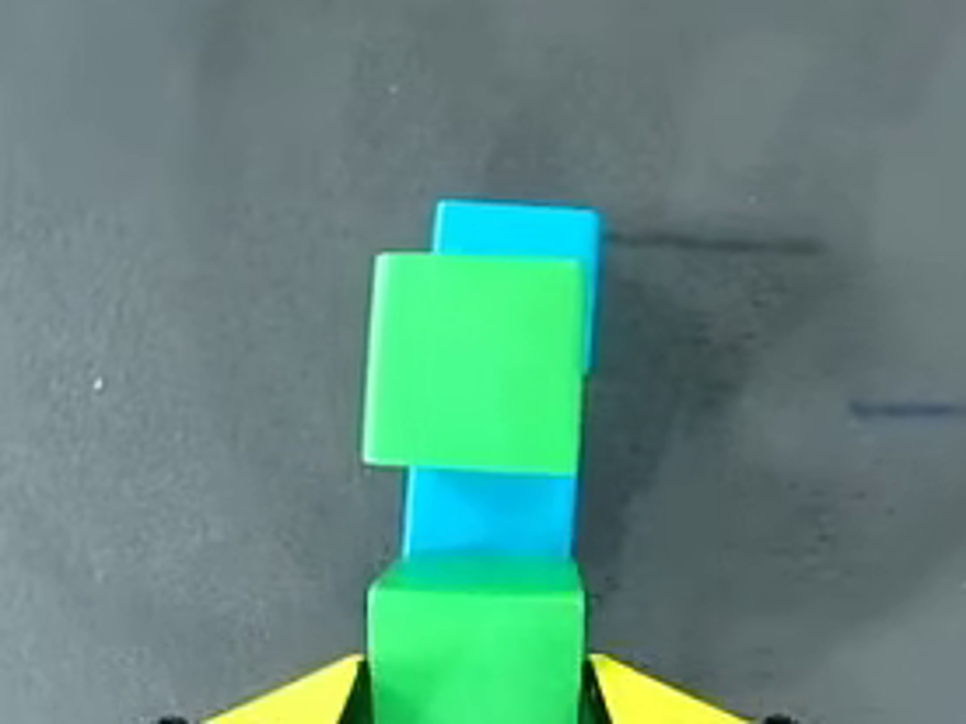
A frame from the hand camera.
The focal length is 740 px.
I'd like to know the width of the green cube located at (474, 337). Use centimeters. Around 3 centimeters.
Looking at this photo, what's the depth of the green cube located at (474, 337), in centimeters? Around 10 centimeters.
